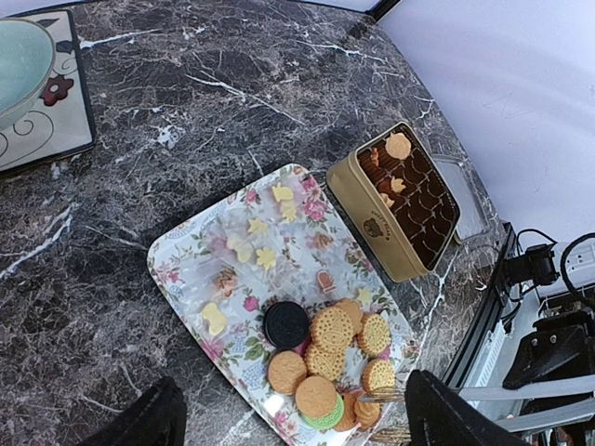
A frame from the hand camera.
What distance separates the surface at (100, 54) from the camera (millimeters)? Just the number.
284
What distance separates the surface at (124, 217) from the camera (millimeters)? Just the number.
254
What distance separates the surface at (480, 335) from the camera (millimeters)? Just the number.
494
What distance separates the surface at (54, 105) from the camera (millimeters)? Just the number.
230
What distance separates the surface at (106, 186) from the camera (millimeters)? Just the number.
253
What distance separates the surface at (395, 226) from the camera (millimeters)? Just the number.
361
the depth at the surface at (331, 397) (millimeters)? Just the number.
276
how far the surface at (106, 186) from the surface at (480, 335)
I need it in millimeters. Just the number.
619
